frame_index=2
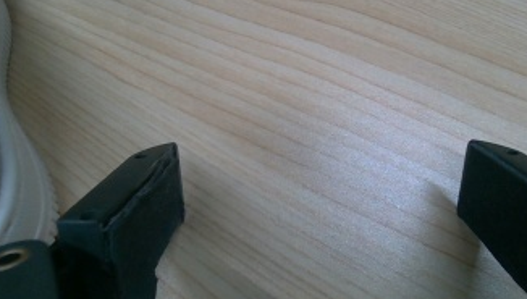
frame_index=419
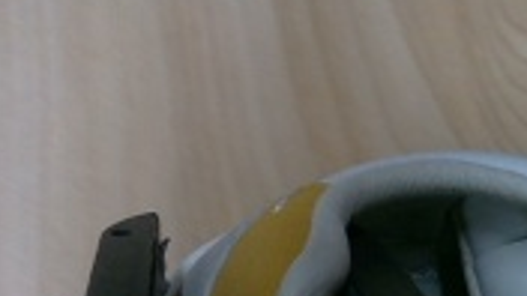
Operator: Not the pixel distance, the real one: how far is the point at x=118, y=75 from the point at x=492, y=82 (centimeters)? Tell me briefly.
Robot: Around 10.4 cm.
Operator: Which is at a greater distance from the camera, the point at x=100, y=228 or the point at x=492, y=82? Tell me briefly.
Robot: That's the point at x=492, y=82.
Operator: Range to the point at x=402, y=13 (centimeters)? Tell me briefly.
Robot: The depth is 19.2 cm.
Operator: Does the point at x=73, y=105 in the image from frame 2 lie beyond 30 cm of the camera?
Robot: Nope.
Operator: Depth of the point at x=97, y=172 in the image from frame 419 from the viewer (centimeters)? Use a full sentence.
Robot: The point at x=97, y=172 in the image from frame 419 sits about 15.8 cm away.
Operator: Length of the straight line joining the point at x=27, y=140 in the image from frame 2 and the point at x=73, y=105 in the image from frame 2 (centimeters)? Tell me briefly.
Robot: I get 1.8 cm.
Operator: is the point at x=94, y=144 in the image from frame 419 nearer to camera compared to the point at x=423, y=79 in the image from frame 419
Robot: Yep.
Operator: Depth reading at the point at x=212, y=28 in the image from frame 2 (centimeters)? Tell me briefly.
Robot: Approximately 14.2 cm.
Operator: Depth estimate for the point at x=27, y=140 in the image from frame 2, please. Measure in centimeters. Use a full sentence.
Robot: The camera is 12.2 cm from the point at x=27, y=140 in the image from frame 2.
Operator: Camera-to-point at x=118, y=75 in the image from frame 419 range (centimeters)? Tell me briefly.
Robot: That's 16.6 cm.
